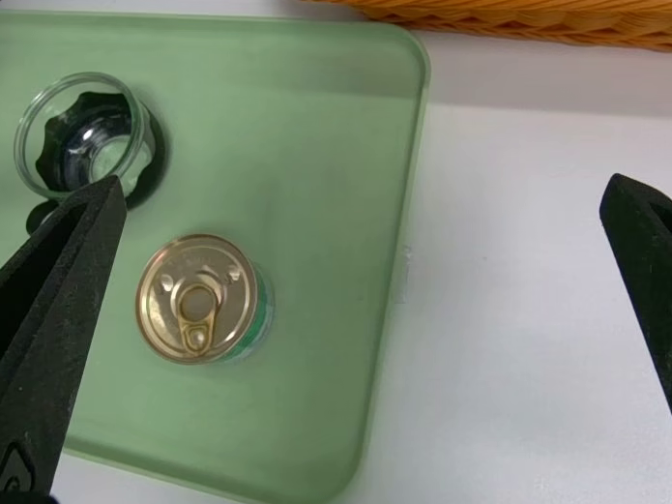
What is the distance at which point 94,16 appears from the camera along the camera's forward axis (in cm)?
40.4

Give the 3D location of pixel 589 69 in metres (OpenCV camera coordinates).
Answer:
(0.138, -0.100, 0.345)

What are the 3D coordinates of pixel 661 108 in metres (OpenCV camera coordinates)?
(0.170, -0.075, 0.332)

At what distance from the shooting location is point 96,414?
1.129ft

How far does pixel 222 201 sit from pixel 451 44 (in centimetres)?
16.2

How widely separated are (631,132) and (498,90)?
0.072 metres

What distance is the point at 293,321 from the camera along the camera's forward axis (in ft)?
1.107

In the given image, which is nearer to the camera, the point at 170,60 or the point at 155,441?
the point at 155,441

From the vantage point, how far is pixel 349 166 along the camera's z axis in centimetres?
35.4

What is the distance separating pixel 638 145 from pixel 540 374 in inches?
5.11

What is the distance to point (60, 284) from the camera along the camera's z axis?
8.8 cm

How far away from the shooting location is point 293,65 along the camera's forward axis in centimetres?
37.8

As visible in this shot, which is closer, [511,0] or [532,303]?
[511,0]

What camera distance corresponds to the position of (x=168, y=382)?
0.341 m

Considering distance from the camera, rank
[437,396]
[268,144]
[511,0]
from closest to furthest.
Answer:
[511,0] → [437,396] → [268,144]

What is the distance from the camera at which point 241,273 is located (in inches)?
12.29

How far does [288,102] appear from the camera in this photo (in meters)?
0.372

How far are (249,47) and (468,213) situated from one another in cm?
17.1

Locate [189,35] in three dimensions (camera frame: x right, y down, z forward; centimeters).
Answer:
(-9.6, -14.1, 39.8)

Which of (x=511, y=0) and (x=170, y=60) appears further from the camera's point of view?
(x=170, y=60)

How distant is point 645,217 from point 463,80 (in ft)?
0.882

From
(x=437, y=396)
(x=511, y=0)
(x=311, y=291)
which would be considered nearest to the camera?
(x=511, y=0)

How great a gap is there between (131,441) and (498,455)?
19.0 cm
